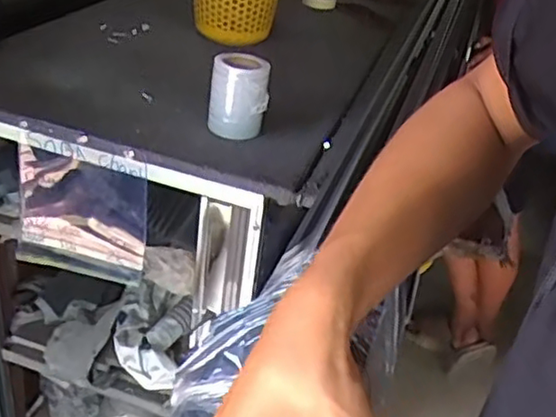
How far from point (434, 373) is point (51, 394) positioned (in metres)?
1.053

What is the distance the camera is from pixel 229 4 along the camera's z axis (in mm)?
1203

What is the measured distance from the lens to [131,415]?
4.274ft

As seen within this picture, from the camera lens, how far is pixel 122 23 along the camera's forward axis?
1.215 meters

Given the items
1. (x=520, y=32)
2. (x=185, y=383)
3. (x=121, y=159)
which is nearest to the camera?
(x=520, y=32)

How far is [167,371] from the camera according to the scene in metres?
1.154

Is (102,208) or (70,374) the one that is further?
(70,374)

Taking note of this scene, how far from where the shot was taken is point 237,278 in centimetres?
96.6

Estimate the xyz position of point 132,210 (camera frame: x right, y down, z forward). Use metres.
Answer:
(-0.214, 0.003, 0.942)

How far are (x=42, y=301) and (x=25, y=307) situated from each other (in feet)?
0.117

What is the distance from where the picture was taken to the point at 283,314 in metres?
0.306

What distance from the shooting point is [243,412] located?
0.281 metres

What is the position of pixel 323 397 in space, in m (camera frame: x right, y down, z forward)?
(0.019, 0.080, 0.276)

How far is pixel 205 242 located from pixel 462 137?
57.4cm

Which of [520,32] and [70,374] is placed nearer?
[520,32]

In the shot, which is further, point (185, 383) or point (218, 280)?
point (218, 280)

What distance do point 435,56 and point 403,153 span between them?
834mm

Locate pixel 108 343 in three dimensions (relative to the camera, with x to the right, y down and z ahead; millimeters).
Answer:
(-310, 247, 1181)

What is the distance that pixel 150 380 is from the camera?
3.851 ft

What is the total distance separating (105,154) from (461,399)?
142.6cm

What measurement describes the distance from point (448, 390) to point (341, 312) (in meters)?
1.715

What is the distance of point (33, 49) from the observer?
1.115 metres

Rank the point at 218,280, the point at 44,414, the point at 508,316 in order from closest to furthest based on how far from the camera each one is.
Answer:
the point at 218,280, the point at 44,414, the point at 508,316
